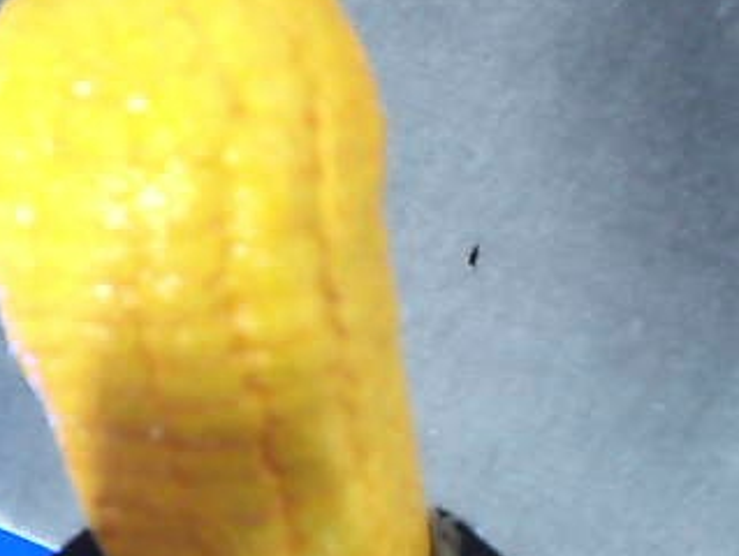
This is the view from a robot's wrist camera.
In this photo, of the surface at (105, 441) and the surface at (390, 167), the one closer to the camera is the surface at (105, 441).
The surface at (603, 320) sits 29 centimeters from the camera.
The nearer to the camera, of the surface at (703, 225) and the surface at (140, 5), is the surface at (140, 5).
The depth of the surface at (205, 242) is 11 centimeters.
